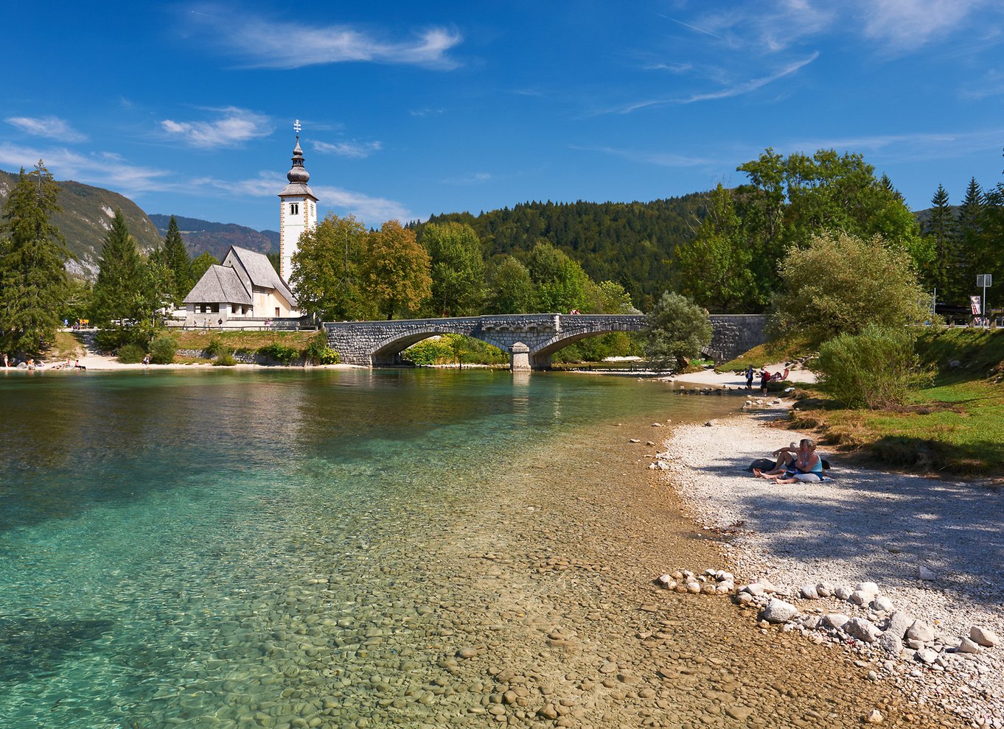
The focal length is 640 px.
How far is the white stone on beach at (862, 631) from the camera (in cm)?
591.8
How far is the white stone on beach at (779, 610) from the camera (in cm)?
646.5
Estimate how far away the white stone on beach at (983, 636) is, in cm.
555.9
